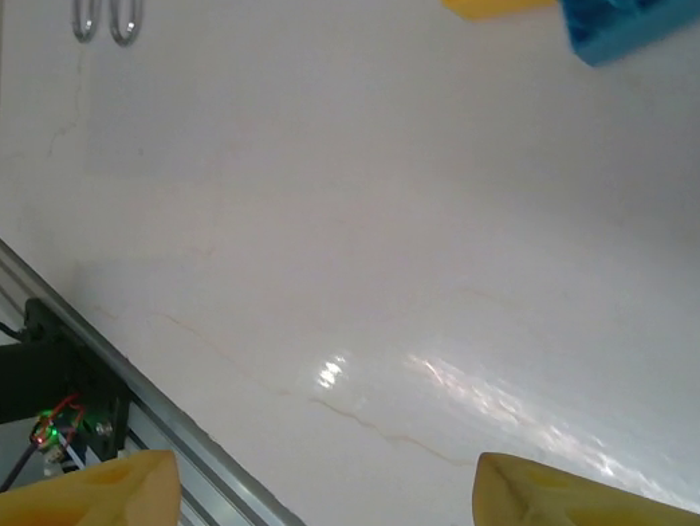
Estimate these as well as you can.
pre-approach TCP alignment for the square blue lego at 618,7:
3.1 in to the right / 3.0 in up
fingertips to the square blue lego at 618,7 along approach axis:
3.5 in
